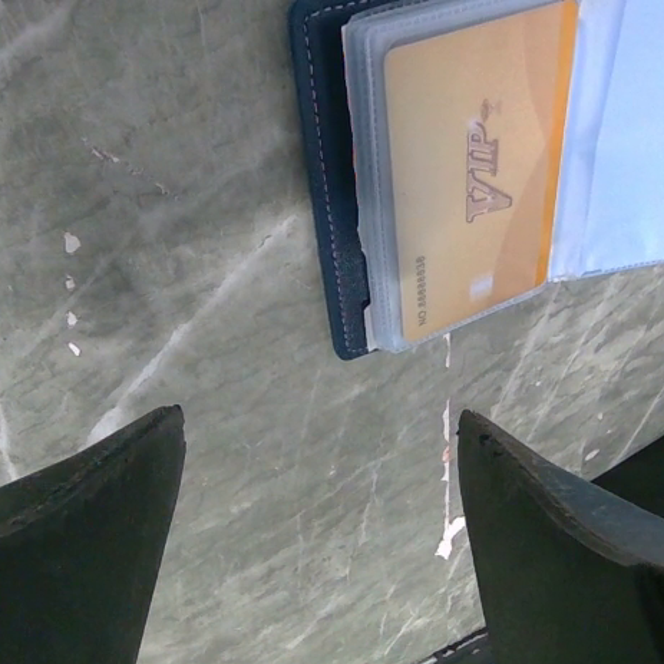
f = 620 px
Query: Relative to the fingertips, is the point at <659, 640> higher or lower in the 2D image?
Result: lower
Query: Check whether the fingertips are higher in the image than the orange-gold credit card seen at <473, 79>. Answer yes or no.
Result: no
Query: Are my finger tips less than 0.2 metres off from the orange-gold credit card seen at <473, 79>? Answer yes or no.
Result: yes
